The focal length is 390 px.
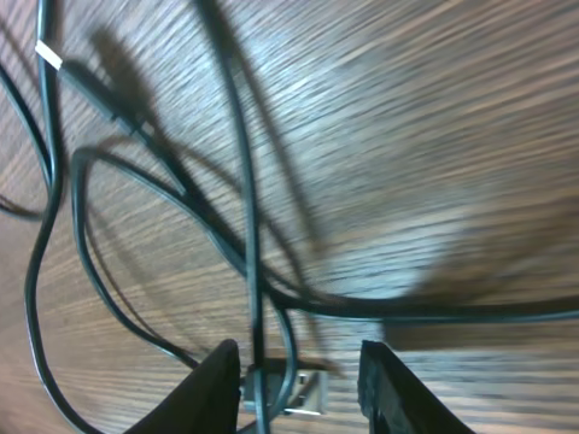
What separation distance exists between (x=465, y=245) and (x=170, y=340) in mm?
130

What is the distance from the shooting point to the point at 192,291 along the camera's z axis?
134 millimetres

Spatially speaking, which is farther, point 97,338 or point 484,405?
point 97,338

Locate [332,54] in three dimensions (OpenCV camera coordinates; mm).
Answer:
(8, -29, 69)

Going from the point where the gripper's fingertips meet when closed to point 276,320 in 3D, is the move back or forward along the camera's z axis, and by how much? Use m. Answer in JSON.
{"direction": "forward", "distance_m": 0.022}

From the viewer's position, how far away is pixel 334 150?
0.256 feet

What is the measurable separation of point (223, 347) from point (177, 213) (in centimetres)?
4.6

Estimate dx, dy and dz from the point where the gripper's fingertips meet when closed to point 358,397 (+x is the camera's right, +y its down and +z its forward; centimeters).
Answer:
(1.6, 1.5, 1.2)

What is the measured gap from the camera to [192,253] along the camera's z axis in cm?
12.3

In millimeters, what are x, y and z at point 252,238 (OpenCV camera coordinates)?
(-9, 5, 102)

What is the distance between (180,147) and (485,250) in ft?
0.246

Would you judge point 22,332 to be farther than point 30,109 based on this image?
Yes

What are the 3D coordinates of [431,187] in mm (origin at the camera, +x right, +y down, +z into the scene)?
(26, -5, 71)

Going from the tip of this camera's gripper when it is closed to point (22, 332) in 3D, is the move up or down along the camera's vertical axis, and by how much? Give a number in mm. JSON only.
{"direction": "down", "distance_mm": 47}

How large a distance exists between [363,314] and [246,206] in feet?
0.130

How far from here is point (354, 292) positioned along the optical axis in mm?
95

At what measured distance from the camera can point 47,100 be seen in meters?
0.119

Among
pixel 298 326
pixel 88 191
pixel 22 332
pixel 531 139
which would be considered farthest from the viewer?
pixel 22 332

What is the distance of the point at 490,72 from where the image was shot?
0.188ft

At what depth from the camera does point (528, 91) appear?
0.056 meters

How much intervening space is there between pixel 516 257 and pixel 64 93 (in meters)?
0.125

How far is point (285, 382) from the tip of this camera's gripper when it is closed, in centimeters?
3.3

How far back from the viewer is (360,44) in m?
0.065

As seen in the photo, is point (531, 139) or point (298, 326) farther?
point (298, 326)

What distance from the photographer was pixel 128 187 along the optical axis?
12.3 centimetres

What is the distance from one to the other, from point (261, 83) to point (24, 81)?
89 mm

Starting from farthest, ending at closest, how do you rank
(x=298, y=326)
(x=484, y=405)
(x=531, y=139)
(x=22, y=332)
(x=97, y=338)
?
(x=22, y=332), (x=97, y=338), (x=298, y=326), (x=484, y=405), (x=531, y=139)
